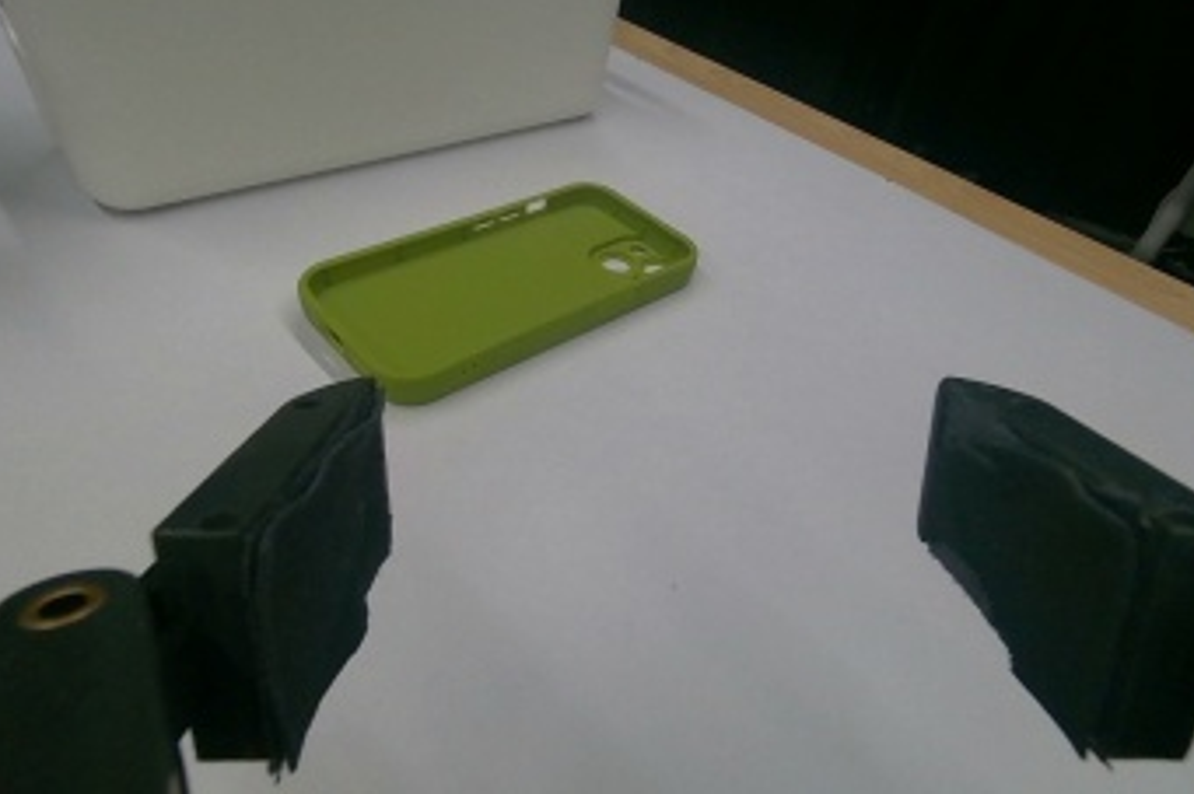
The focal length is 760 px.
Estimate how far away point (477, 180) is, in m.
0.368
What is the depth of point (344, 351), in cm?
25.9
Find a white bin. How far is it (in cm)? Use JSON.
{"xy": [229, 68], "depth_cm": 29.5}
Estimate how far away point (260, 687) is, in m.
0.064
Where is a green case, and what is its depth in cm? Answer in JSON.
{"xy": [446, 302], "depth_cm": 29.0}
